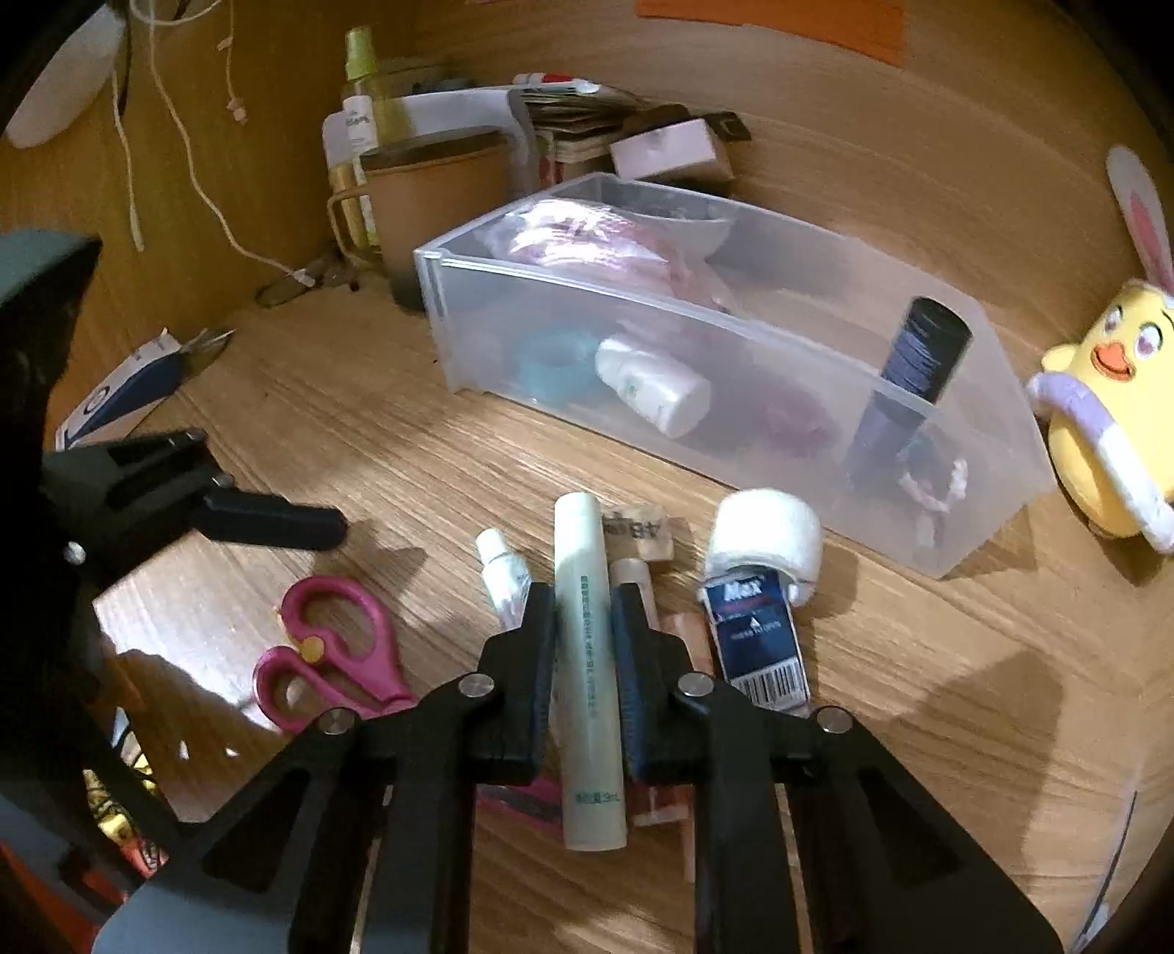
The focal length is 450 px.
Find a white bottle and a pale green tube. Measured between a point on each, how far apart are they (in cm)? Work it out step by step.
White bottle: at (654, 385), depth: about 16.0 cm
Pale green tube: at (587, 632), depth: about 11.4 cm
Offset in the image plane: about 7.9 cm
Depth offset = 16.0 - 11.4 = 4.6 cm
Total distance = sqrt(offset in the image plane^2 + depth offset^2) = sqrt(7.9^2 + 4.6^2) = 9.1 cm
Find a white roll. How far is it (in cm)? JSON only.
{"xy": [767, 542], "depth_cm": 12.3}
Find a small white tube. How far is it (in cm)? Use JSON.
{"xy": [502, 577], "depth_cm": 13.6}
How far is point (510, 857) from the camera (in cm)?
9.6
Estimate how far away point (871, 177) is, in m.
0.222
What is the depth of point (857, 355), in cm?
24.1
